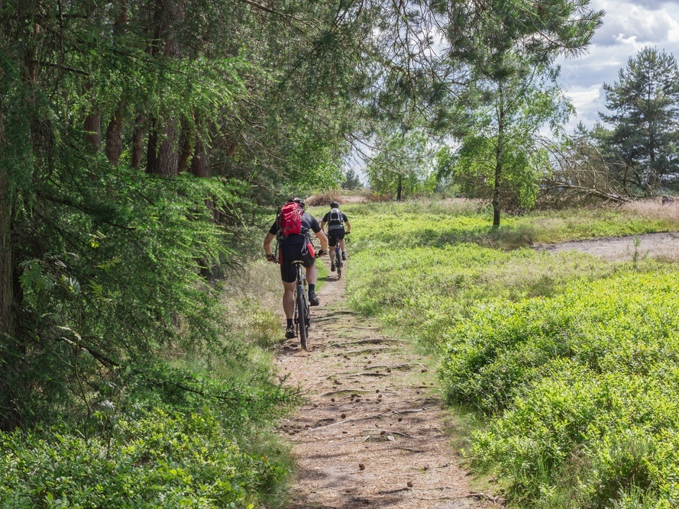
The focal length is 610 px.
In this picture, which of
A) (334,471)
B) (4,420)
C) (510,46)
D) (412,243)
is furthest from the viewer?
(412,243)

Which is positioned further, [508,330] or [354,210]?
[354,210]

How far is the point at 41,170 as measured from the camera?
4.38m

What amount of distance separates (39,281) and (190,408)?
5.35 feet

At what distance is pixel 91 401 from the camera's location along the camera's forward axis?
4707 mm

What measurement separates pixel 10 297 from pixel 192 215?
1.64 m

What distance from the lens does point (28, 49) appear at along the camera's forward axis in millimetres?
4487

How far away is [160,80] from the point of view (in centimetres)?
461

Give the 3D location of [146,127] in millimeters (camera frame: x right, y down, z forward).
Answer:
(-2663, -1757, 8376)

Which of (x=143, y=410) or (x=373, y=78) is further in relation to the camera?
(x=373, y=78)

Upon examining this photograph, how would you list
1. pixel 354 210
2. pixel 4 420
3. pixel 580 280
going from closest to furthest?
pixel 4 420
pixel 580 280
pixel 354 210

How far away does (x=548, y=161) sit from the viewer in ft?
96.2

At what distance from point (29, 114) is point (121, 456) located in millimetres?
2222

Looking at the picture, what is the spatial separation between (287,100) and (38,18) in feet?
9.51

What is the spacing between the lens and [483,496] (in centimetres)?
434

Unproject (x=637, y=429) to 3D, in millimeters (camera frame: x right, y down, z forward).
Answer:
(1935, 1137, 3997)

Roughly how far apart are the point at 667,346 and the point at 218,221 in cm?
980

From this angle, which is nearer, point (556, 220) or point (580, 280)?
point (580, 280)

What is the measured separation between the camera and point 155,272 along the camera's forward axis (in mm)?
4652

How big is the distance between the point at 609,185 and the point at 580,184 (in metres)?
1.68

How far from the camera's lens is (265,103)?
323 inches

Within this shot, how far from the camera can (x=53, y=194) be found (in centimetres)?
452

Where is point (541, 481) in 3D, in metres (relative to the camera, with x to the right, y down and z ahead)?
(1.35, 1.52, 4.11)
